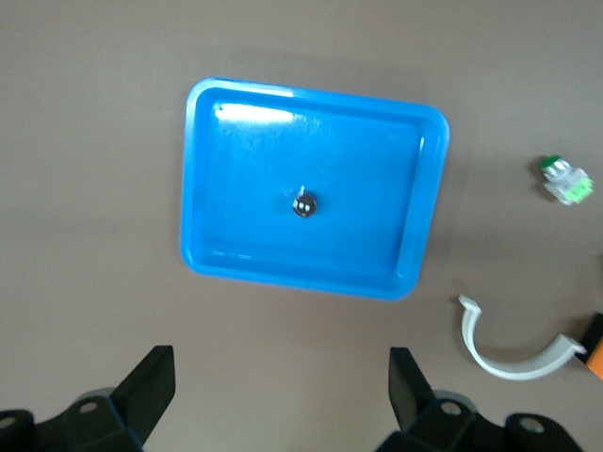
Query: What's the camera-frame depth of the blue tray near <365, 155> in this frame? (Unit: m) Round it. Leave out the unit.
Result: 0.49
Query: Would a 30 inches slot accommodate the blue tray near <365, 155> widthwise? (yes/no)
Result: Yes
